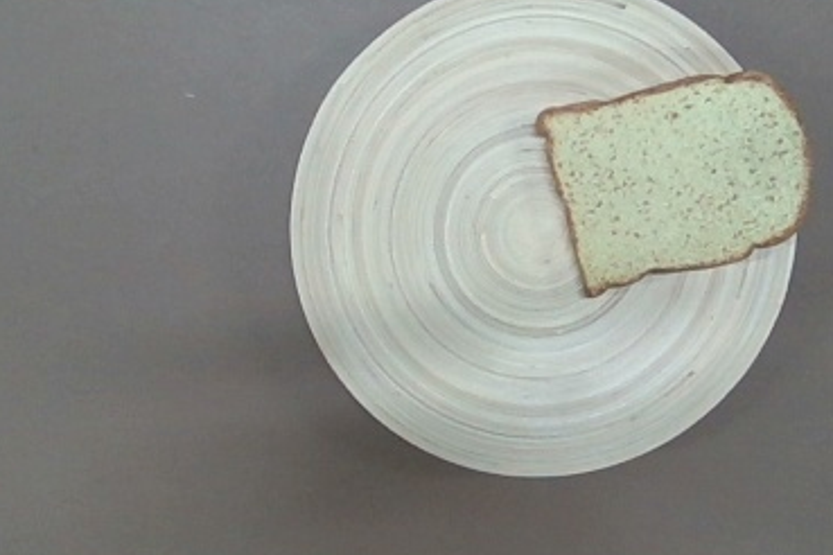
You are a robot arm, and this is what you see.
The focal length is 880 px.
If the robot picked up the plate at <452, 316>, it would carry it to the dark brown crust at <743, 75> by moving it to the right in the frame.
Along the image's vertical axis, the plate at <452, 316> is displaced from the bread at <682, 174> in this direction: down.
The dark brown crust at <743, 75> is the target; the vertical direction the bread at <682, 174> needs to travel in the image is up.
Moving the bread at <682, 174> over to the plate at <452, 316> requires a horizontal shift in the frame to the left.
